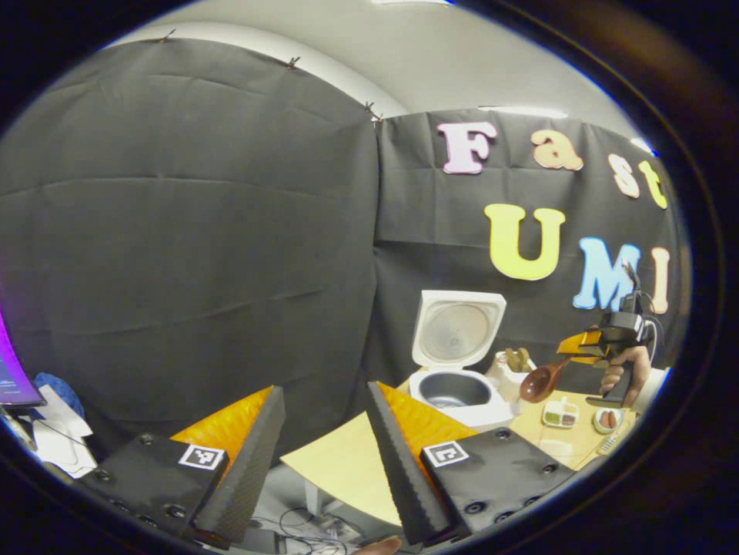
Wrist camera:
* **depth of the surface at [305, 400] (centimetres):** 94.4
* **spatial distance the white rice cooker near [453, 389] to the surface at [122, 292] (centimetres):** 99.5
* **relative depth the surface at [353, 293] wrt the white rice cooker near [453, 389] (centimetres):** 45.2
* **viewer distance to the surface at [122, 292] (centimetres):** 36.7
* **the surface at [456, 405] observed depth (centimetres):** 65.0
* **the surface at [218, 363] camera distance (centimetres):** 61.2
